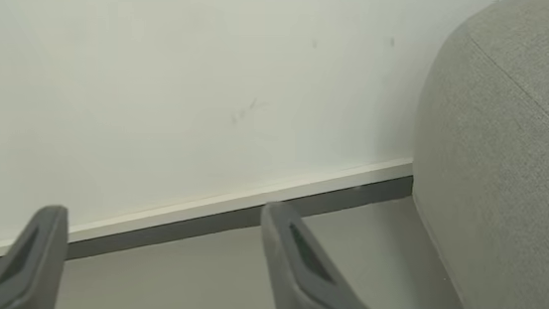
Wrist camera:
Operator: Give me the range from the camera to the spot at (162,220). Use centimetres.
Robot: 78.3 centimetres
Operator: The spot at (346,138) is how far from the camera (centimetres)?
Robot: 75.1 centimetres
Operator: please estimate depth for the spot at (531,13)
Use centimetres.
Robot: 48.9 centimetres
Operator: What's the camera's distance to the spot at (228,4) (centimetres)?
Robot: 62.8 centimetres
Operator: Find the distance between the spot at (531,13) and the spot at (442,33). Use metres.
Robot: 0.197 metres
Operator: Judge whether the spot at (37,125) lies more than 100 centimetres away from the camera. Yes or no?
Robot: no
